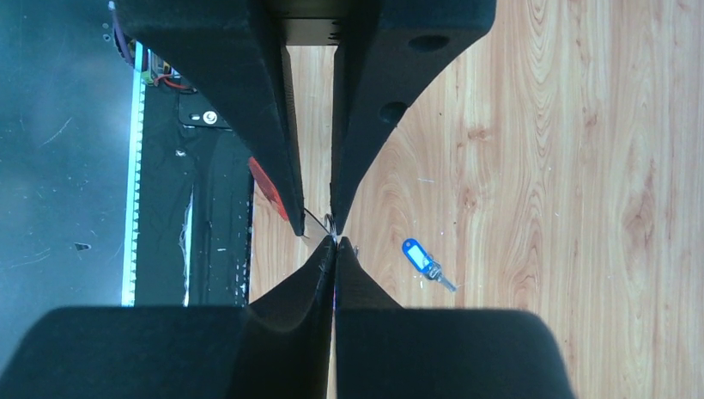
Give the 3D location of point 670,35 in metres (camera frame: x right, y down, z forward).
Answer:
(0.483, -0.248, 0.553)

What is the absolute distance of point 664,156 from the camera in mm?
550

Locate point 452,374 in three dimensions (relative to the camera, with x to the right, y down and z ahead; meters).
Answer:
(0.008, 0.014, 0.030)

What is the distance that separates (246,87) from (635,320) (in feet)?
2.187

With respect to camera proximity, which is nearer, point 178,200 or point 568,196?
point 178,200

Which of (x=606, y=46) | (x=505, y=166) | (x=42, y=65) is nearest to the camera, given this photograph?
(x=42, y=65)

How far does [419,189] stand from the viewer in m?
0.469

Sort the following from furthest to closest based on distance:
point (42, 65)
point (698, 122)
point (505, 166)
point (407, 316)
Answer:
point (698, 122) > point (505, 166) > point (42, 65) > point (407, 316)

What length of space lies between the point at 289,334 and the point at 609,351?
64.8 centimetres

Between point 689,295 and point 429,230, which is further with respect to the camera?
point 689,295

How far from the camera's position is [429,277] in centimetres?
47.0

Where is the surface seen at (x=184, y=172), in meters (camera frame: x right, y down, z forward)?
(-0.186, -0.030, 0.409)

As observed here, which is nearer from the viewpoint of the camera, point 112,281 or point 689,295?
point 112,281

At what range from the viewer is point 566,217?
0.515m

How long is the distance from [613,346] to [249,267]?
524 millimetres

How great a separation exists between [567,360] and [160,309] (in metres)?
0.617

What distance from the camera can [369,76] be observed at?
0.261ft

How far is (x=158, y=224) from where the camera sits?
40.4 centimetres

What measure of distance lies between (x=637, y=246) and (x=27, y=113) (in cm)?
79.1

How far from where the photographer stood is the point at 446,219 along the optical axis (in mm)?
477

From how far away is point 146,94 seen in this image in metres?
0.400

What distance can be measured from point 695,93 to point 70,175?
0.857 m

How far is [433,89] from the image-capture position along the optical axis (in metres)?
0.474
